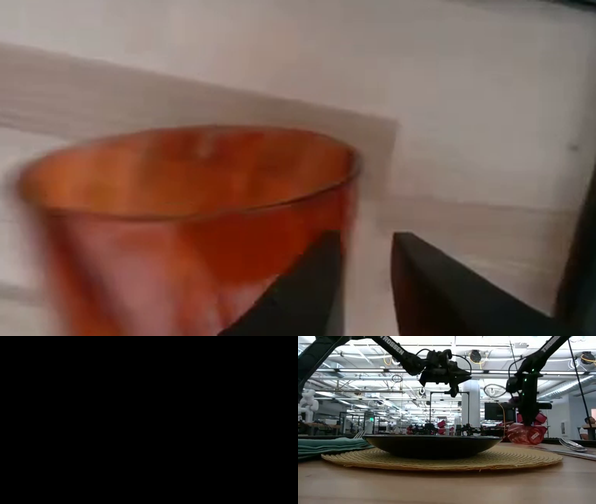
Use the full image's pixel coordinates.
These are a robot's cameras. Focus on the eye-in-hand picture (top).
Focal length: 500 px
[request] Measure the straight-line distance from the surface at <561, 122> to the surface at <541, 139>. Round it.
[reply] 1 cm
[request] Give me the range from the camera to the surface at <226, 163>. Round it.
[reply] 17 cm
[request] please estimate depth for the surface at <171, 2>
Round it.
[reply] 17 cm
